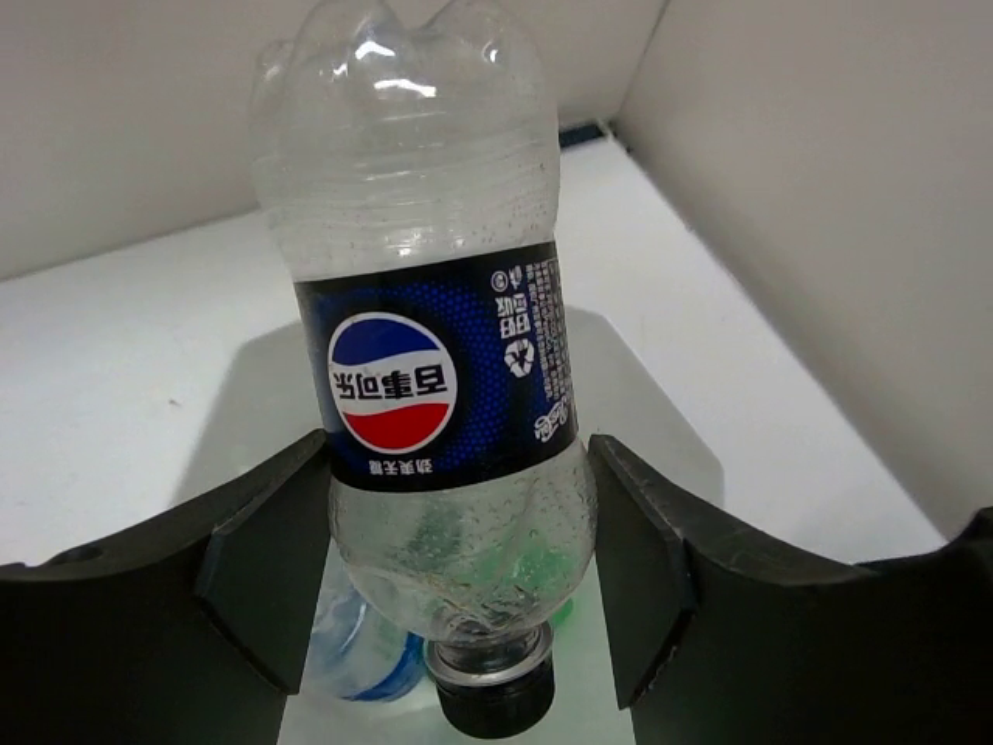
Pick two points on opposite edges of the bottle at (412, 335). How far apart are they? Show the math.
True size ≈ 5.2 cm
Edges: (309, 346), (564, 321)
Apparent size = √((564 − 309)² + (346 − 321)²) = 256 px
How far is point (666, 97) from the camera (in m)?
0.709
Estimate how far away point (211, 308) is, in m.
0.551
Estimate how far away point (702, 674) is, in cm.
6.9
